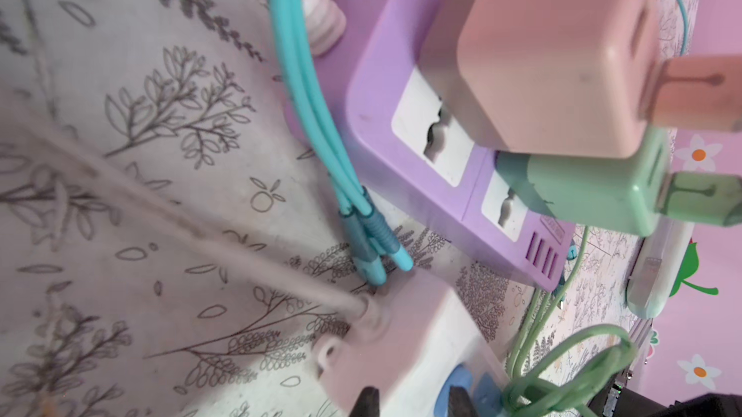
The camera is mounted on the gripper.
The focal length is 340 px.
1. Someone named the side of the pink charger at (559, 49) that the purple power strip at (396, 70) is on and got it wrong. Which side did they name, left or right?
right
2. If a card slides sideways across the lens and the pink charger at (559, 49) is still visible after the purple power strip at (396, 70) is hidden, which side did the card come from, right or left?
left
